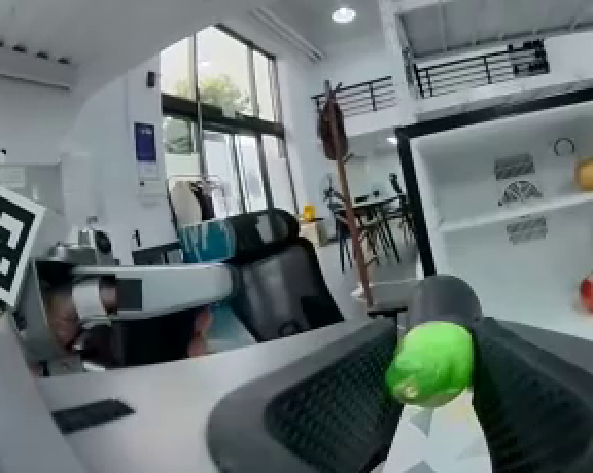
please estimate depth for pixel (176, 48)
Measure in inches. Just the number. 166.9
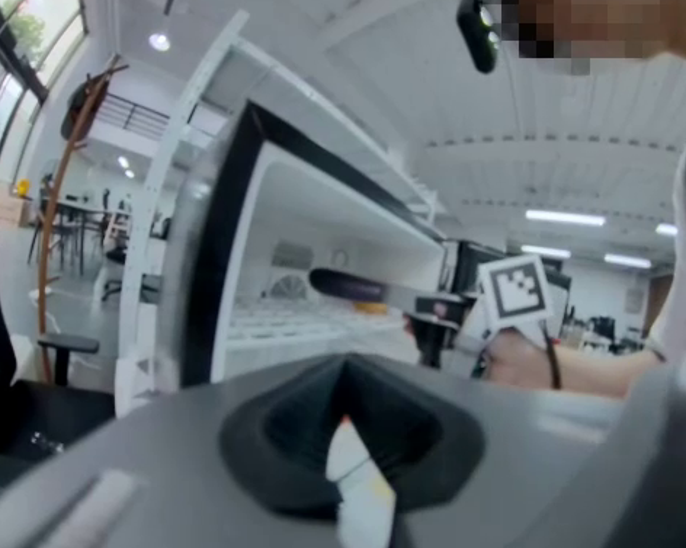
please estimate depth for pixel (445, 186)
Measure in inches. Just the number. 138.1
